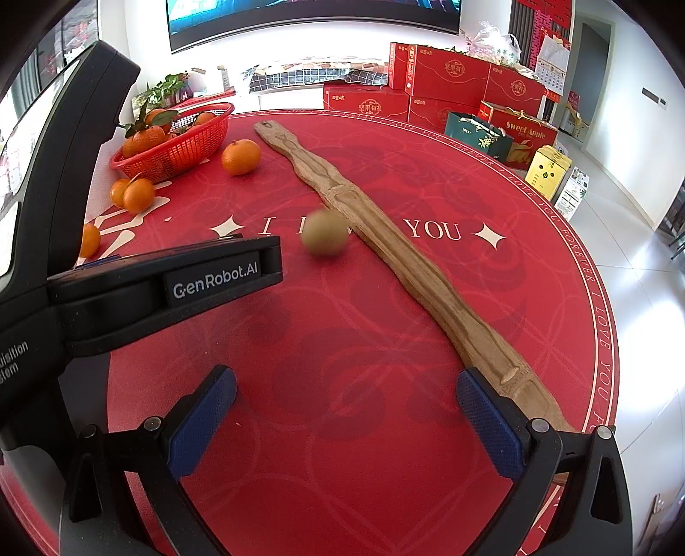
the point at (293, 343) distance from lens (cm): 12.5
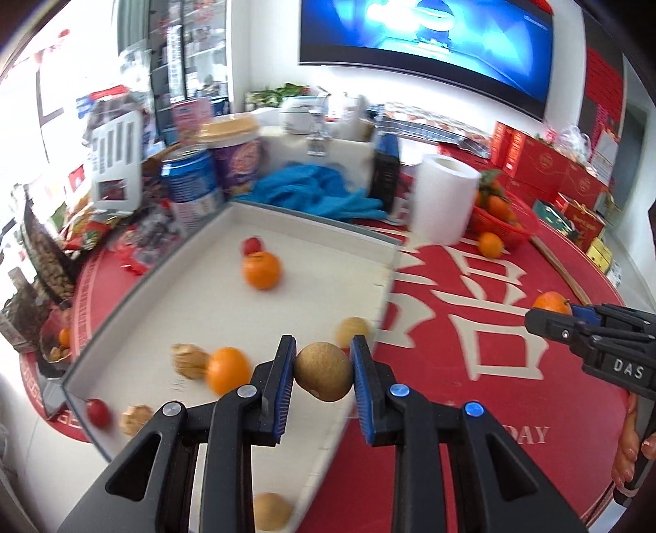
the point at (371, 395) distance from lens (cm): 7.6
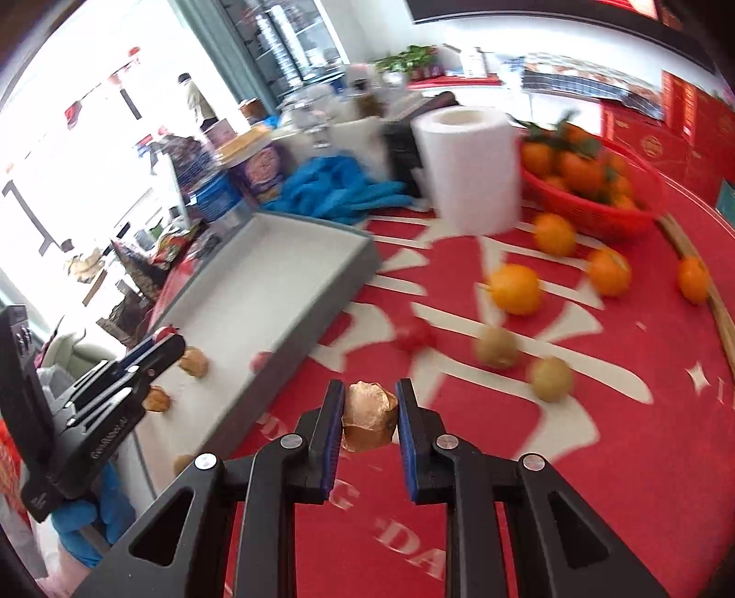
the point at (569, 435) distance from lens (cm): 12.1
